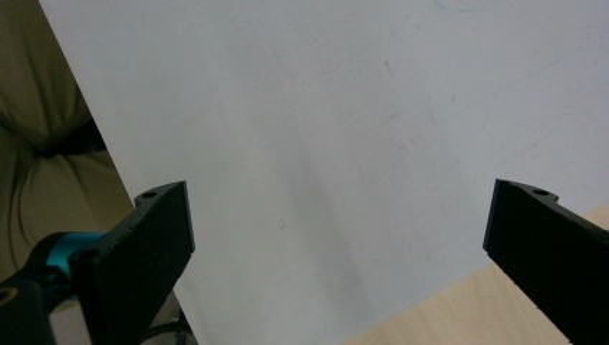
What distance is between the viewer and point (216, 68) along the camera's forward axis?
0.849ft

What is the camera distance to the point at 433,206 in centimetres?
25.6

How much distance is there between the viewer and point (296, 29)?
26.3 cm

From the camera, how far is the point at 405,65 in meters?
0.26

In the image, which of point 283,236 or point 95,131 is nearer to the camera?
point 283,236

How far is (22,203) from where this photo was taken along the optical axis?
0.36m

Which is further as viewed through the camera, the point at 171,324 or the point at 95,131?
the point at 171,324

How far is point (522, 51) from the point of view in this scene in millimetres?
266

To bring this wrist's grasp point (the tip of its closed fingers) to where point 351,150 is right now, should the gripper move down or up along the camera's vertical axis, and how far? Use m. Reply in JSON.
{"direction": "up", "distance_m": 0.024}

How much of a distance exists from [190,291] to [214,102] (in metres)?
0.15

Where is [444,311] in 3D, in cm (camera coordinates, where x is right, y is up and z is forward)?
(12.2, -12.1, 27.0)

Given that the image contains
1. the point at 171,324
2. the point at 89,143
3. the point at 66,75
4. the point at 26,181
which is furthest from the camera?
the point at 171,324

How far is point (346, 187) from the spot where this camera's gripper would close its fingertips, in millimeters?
145

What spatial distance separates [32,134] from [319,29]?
0.41 m

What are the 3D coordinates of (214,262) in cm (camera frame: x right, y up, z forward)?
(-7.1, -7.2, 24.8)

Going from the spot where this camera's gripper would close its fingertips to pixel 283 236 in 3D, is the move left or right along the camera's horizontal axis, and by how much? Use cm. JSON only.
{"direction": "left", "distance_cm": 2.5}

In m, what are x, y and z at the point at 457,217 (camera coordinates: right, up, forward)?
(0.126, -0.038, 0.255)

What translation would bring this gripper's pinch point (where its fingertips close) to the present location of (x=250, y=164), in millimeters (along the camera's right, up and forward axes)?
(-52, 13, 142)

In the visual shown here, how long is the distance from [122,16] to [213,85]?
0.10 m

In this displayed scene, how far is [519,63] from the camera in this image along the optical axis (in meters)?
0.27

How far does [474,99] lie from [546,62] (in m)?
0.07

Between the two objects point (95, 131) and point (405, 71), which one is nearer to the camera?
point (405, 71)

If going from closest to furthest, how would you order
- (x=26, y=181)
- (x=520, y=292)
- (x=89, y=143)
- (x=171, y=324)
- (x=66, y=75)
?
1. (x=520, y=292)
2. (x=26, y=181)
3. (x=66, y=75)
4. (x=89, y=143)
5. (x=171, y=324)

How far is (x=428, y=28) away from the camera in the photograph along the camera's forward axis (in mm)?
266

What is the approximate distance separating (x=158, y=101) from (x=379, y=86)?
18.3 cm

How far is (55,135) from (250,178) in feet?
1.21

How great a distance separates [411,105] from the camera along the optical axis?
261 mm
